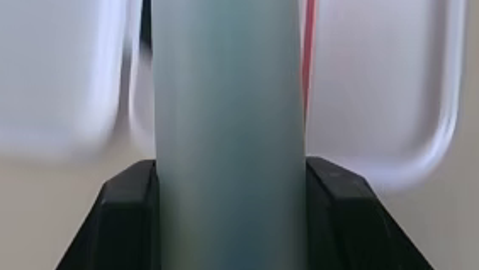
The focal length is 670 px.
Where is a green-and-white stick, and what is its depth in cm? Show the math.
Location: (230, 107)
Edge pixels: (160, 192), (304, 186)
Apparent span = sqrt((304 - 160)**2 + (192 - 186)**2) = 144 px
Actual span ~ 2.3 cm
Depth = focal length * actual span / apparent span = 670 * 2.3 / 144 = 10.7 cm
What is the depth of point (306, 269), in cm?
10.7
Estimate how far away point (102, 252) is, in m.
0.09
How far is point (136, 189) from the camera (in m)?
0.10
